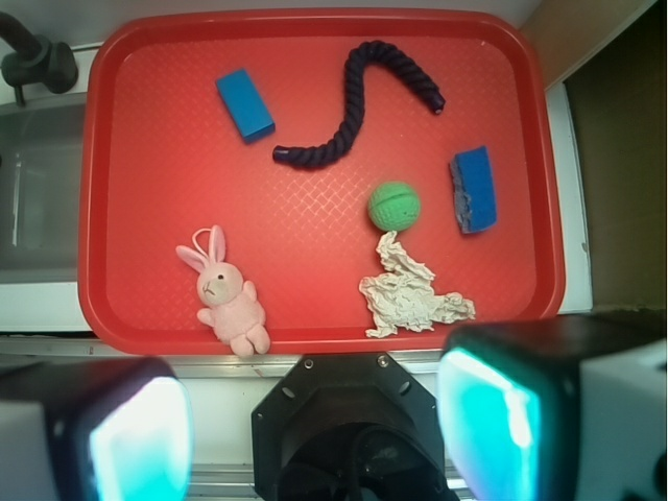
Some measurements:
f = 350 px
Could you estimate how far the surface at (350,130) is from the camera? Its depth is about 0.280 m.
At which pixel can you see a green ball, and how far away, in meters? (395,206), 0.260 m
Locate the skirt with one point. The camera can't see the skirt from here.
Let me know the depth of the tray at (157,209). Depth: 0.286 m.
Point to a blue block. (245,104)
What's the distance from my viewpoint to the surface at (88,141)? Its depth is about 0.276 m.
